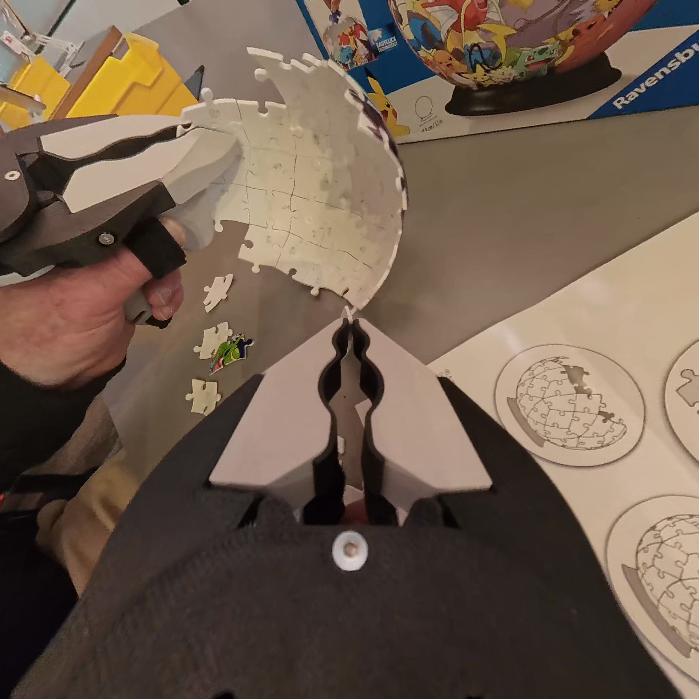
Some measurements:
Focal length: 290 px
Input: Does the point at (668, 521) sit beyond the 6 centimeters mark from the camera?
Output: yes
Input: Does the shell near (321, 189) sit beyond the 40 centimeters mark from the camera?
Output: no
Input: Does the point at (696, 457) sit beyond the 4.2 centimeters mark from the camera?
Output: yes
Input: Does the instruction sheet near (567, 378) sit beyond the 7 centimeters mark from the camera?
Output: yes
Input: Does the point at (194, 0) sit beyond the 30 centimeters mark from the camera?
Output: yes
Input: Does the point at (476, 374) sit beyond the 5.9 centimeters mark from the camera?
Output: yes
